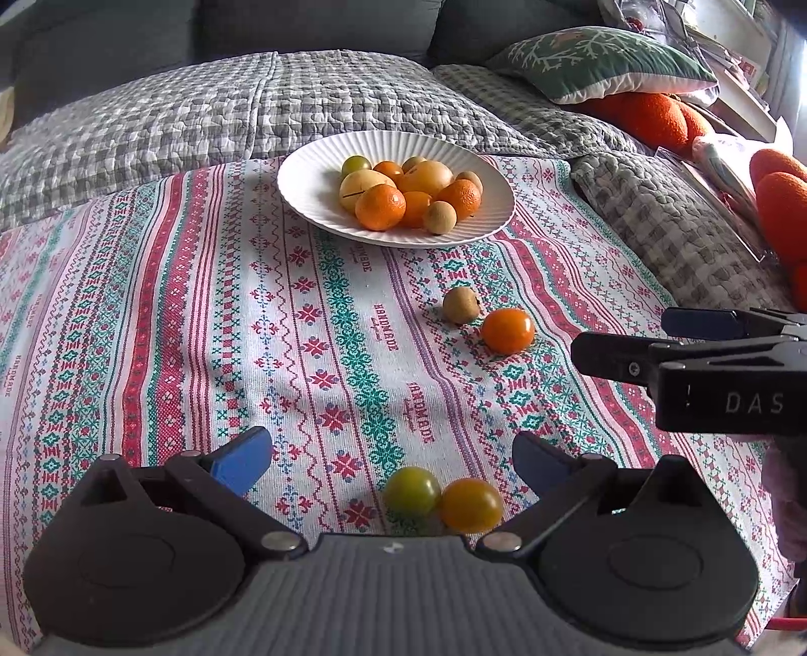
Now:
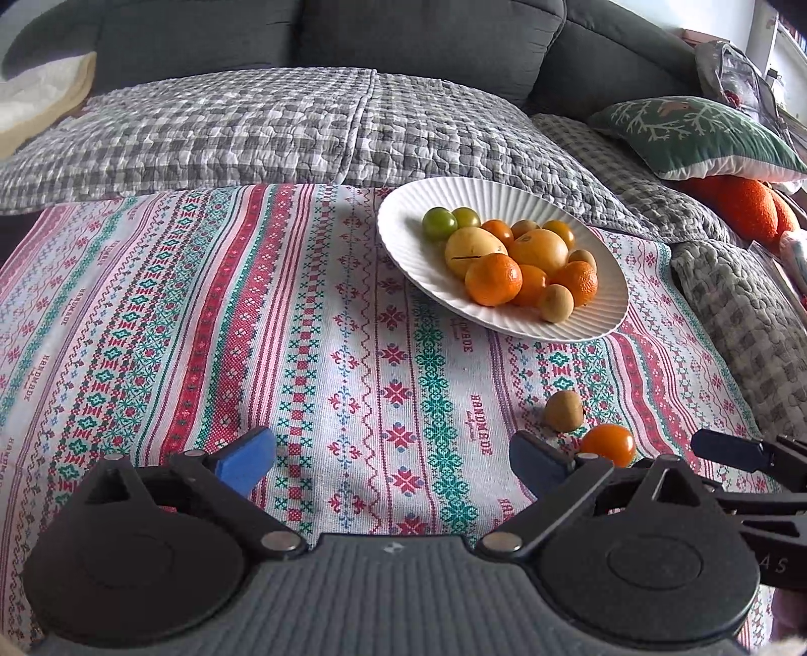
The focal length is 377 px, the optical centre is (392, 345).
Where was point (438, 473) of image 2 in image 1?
[351, 370]
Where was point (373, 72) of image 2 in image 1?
[275, 54]
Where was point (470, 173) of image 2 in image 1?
[363, 127]
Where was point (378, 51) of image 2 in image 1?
[278, 32]
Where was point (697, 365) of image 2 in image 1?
[603, 258]
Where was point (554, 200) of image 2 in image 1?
[445, 137]
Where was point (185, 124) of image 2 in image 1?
[106, 135]
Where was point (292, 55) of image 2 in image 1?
[198, 51]
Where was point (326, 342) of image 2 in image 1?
[245, 284]
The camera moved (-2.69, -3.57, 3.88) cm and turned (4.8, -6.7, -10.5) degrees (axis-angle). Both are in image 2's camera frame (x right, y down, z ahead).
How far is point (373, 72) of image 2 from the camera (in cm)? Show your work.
Same point in image 1: (275, 54)
Lens distortion: too large to triangulate
Depth by eye ≈ 61.5 cm
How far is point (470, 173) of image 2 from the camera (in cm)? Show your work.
Same point in image 1: (363, 127)
Lens distortion: too large to triangulate
Depth by eye ≈ 36.6 cm
